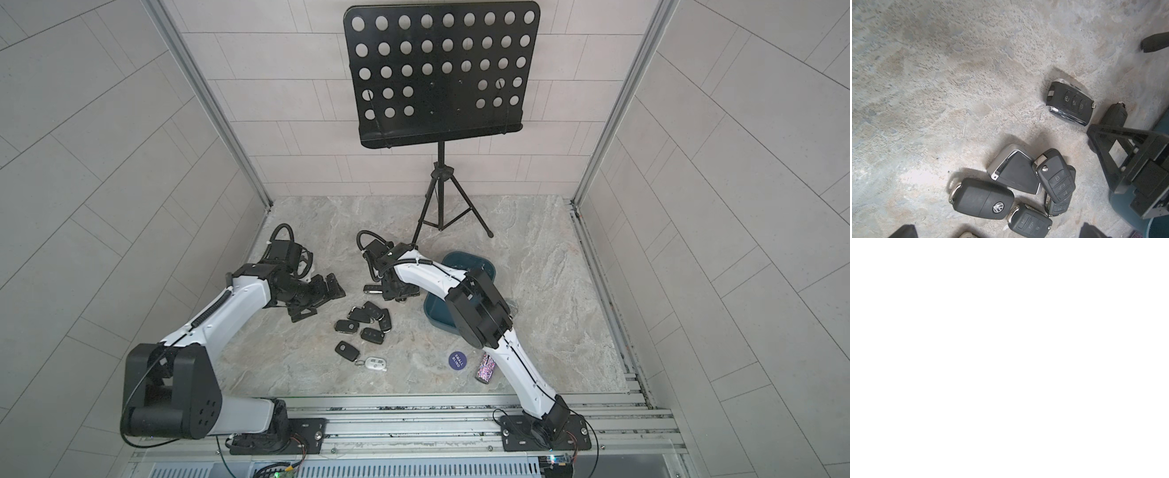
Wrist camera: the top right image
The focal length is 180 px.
The VW badge at x=998, y=208 lies at roughly 18.3 centimeters from the camera.
